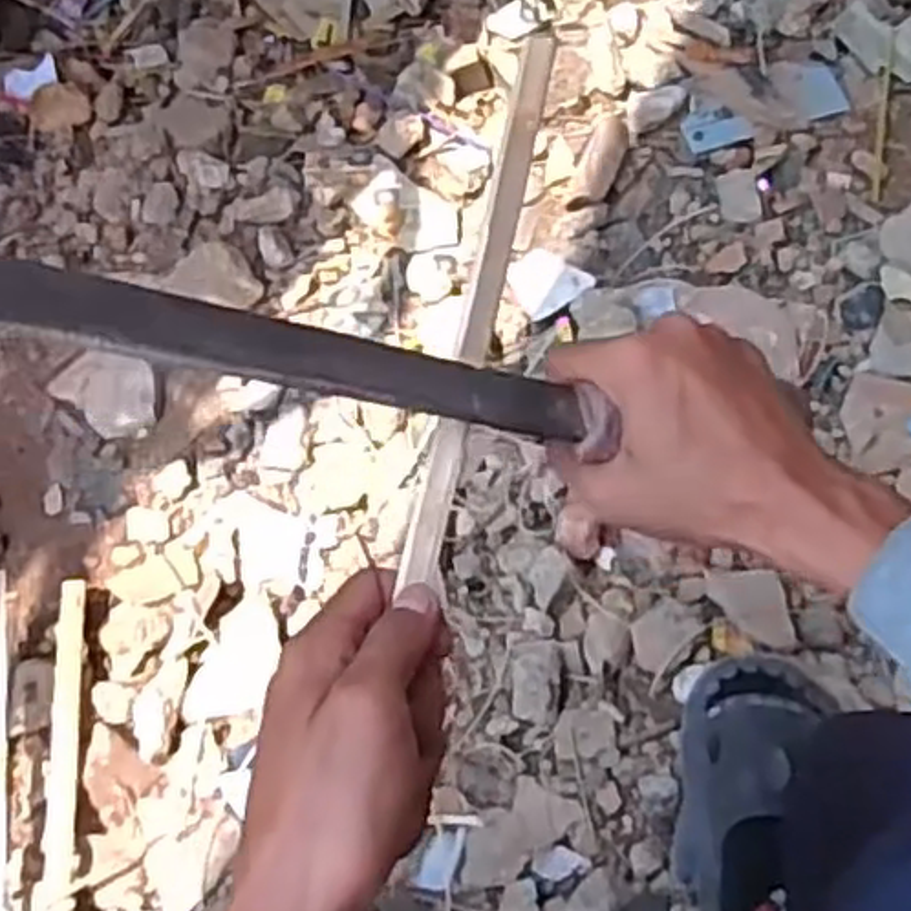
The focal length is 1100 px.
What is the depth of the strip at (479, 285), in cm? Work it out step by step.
Edges: (540, 32), (415, 584)
True size ≈ 24.8 cm
Size in the image = √((540 − 415)² + (584 − 32)²) = 566 px
Depth = focal length × true size ÷ size in the image = 1100 × 24.8 ÷ 566 = 48.2 cm
